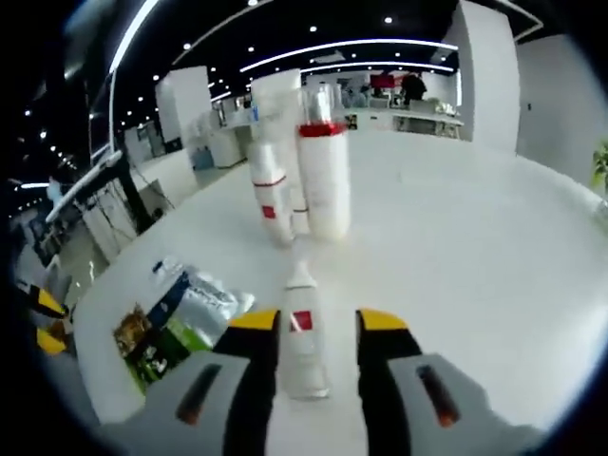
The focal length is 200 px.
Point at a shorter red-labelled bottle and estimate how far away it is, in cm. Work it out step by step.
Pixel: (269, 178)
Edges: (255, 197), (289, 190)
Size in pixels = √((289 - 255)² + (197 - 190)²) = 35 px
Actual size ≈ 3.3 cm
Distance from the camera = focal length × actual size / size in pixels = 200 × 3.3 / 35 = 18.9 cm
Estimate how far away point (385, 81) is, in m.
3.432
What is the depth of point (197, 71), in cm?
286.4
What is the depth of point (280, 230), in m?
0.202
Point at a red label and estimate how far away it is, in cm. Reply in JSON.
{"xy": [267, 209], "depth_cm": 19.1}
